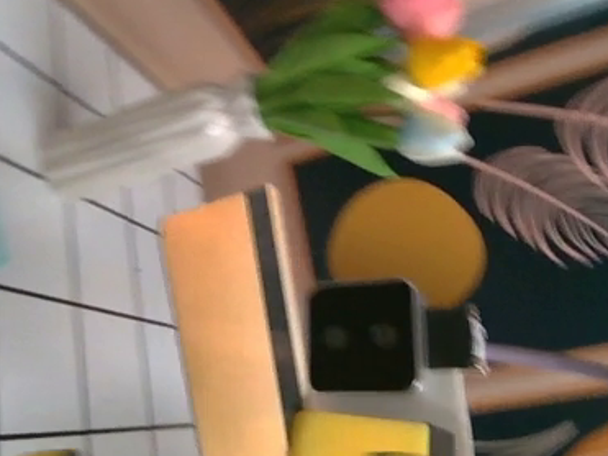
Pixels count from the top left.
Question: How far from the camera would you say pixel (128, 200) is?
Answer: 24.9 inches

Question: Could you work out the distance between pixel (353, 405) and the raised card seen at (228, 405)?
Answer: 4.1 inches

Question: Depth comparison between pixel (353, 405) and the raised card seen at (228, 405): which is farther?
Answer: pixel (353, 405)

